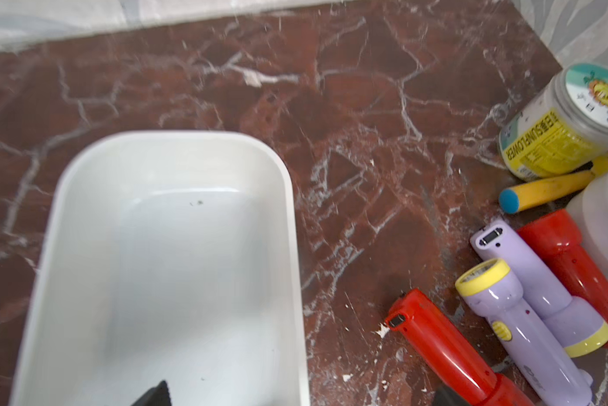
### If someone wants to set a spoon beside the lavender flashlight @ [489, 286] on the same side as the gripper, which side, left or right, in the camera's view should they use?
Left

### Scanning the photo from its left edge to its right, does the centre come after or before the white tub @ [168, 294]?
After

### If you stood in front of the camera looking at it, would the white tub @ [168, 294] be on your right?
Yes

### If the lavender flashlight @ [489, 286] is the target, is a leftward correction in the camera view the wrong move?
Yes

